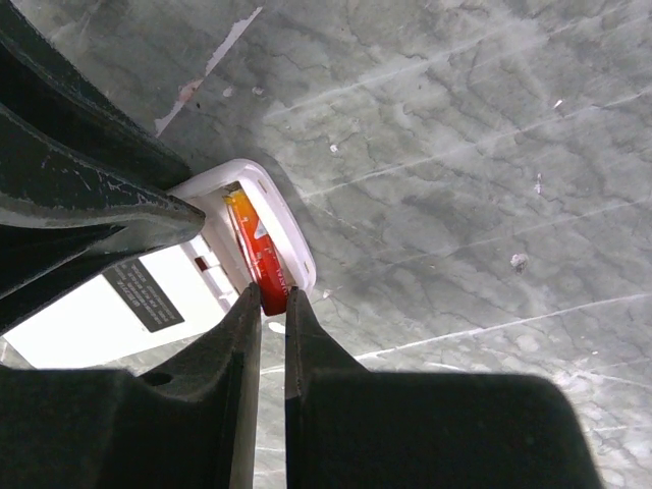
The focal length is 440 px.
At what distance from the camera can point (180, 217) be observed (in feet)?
0.403

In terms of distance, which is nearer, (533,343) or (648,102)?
(648,102)

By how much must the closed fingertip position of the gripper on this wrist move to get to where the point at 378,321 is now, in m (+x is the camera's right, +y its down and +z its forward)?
(0.037, 0.012, 0.029)

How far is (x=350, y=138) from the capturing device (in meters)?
0.137

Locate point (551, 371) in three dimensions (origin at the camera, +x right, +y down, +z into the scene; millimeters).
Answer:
(91, 51, 185)

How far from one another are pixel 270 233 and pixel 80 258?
0.058 meters

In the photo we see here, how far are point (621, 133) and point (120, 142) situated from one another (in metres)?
0.137

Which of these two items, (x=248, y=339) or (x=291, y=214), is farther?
(x=291, y=214)

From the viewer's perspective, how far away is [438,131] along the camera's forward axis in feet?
0.440

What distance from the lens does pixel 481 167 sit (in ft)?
0.457

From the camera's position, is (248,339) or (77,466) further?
(248,339)

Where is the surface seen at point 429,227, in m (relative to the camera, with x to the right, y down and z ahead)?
(0.034, -0.006, 0.152)

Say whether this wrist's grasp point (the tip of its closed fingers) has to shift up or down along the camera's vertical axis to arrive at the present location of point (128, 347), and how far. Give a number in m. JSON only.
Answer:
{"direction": "down", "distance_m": 0.026}

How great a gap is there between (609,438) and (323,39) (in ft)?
0.687

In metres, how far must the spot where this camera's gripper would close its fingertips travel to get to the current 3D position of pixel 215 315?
0.030

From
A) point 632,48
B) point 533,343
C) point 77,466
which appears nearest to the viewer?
point 77,466

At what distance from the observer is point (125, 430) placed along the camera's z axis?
31 millimetres

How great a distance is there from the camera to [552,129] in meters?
0.131

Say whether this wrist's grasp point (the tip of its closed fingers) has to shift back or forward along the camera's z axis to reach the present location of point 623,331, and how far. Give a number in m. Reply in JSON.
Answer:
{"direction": "forward", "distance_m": 0.022}

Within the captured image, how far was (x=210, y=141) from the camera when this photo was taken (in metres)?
0.140

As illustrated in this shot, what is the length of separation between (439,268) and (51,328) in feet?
0.533

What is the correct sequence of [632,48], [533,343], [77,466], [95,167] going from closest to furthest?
1. [77,466]
2. [95,167]
3. [632,48]
4. [533,343]

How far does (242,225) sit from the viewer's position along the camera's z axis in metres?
0.143

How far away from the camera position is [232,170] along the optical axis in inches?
5.37

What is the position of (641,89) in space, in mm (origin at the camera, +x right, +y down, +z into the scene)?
(84, -42, 124)

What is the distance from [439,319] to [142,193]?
4.78 inches
